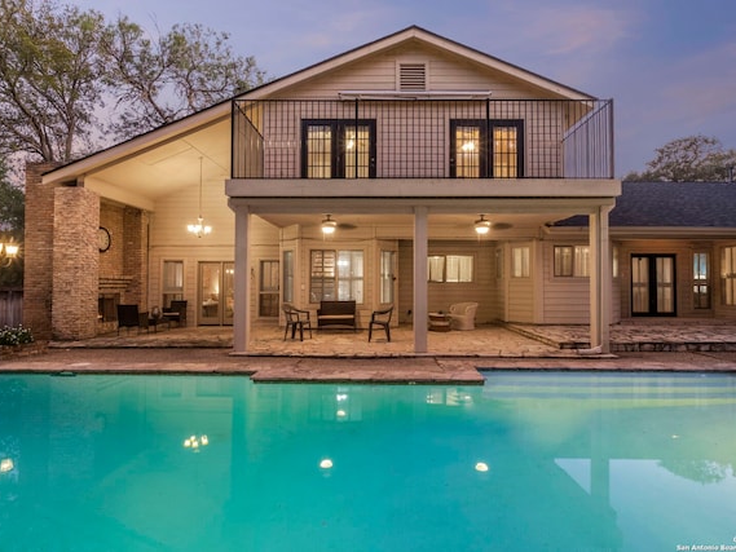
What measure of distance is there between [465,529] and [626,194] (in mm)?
14024

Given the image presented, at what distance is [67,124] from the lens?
18.7m

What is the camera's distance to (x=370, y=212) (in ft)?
28.5

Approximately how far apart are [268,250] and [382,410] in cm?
934

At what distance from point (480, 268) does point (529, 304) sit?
88.4 inches

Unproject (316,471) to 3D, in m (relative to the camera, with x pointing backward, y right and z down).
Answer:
(-3.91, -0.46, 1.73)

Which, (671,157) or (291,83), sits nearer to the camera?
(291,83)

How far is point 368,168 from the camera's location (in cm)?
1059

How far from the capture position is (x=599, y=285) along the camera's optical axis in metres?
8.38

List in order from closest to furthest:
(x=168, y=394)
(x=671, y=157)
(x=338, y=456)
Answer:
(x=338, y=456), (x=168, y=394), (x=671, y=157)

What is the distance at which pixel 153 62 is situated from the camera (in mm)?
20061

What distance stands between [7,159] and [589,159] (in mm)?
21745

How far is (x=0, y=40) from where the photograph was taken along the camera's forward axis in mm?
15083

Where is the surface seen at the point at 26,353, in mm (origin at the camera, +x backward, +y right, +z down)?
(-8853, -6774, 1544)

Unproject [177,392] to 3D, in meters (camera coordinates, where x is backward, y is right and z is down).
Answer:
(-6.45, -2.76, 1.69)

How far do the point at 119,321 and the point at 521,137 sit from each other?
10.9 metres

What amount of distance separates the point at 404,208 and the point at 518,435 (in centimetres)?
500

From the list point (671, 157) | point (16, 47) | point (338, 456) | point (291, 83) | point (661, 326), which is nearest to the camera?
point (338, 456)

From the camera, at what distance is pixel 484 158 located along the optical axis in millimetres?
10471

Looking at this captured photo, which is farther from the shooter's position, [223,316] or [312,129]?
[223,316]

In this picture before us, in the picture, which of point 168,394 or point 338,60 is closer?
point 168,394

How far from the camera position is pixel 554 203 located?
8490 millimetres

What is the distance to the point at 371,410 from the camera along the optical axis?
5.62 metres
